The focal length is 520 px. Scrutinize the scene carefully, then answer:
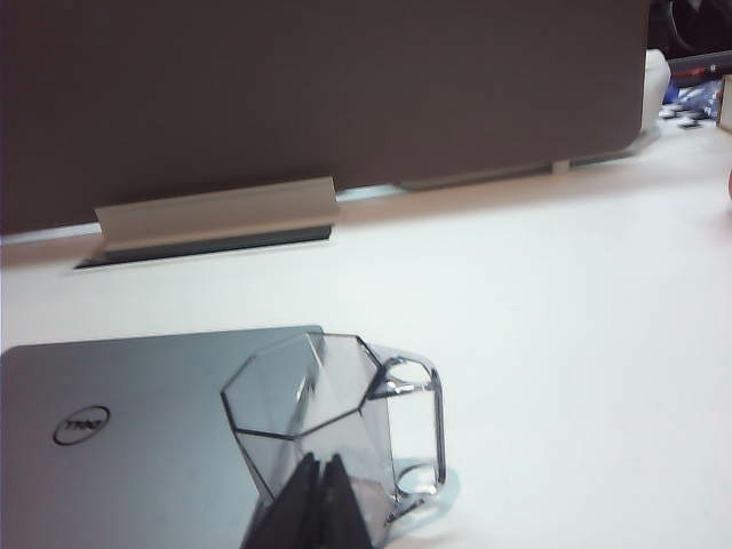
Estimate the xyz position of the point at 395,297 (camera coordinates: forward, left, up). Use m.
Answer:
(0.516, -0.022, -0.025)

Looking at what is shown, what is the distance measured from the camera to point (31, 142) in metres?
0.77

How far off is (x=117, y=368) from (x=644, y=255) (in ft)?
1.63

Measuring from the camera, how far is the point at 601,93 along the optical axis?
0.68 metres

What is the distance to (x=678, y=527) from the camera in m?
0.27

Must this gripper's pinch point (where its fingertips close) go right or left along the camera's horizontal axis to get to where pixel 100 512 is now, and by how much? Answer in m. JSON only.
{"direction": "left", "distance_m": 0.154}

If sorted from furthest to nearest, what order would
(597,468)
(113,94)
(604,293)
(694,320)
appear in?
1. (113,94)
2. (604,293)
3. (694,320)
4. (597,468)

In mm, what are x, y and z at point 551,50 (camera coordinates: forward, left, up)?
(658, -225, 279)

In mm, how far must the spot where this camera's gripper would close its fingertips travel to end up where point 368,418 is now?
148

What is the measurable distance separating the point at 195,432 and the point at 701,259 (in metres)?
0.46

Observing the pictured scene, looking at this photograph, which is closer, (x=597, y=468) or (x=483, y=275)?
(x=597, y=468)

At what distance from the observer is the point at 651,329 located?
408mm

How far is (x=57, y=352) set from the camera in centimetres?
48.8

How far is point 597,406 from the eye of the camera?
0.35 meters

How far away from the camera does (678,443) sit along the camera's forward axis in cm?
31.0

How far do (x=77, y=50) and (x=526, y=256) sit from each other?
2.095 ft

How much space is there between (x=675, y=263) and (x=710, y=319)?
0.09 m

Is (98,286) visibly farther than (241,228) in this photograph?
No

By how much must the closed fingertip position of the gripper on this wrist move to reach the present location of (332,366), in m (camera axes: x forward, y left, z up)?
(0.203, 0.014, -0.017)

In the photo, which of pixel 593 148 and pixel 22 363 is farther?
pixel 593 148

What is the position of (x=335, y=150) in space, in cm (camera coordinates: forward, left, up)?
(74.4, 5.3, 17.5)

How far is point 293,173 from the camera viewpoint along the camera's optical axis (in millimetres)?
767

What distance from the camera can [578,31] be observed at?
25.33 inches

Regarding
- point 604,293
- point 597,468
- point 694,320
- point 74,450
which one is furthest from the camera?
point 604,293

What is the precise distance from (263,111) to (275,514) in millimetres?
705

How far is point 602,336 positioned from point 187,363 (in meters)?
0.34

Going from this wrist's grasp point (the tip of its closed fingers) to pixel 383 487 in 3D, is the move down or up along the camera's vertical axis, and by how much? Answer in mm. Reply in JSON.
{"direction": "down", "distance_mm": 73}
